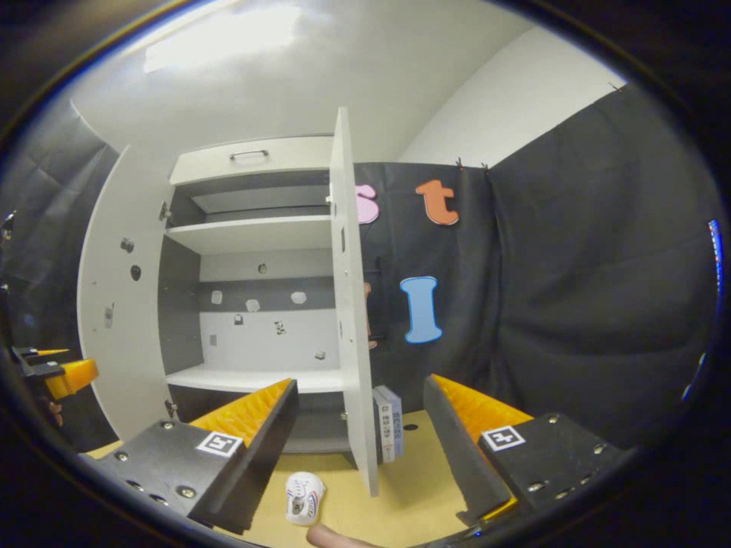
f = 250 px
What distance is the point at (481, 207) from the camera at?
approximately 43.8 inches
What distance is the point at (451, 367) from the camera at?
approximately 38.0 inches
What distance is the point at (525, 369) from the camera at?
approximately 32.5 inches
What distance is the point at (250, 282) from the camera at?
approximately 29.9 inches
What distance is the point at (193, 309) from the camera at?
approximately 26.1 inches
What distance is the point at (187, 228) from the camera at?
approximately 20.2 inches
